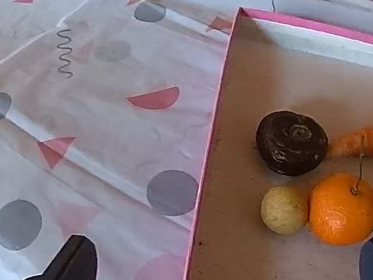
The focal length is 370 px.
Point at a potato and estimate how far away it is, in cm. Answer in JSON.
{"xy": [282, 209], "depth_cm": 18.9}
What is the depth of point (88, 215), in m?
0.194
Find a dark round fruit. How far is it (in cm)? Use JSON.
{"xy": [290, 142], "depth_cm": 21.9}
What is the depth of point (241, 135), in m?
0.246
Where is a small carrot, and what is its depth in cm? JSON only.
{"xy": [362, 142], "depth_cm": 23.8}
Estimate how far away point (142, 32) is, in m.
0.316
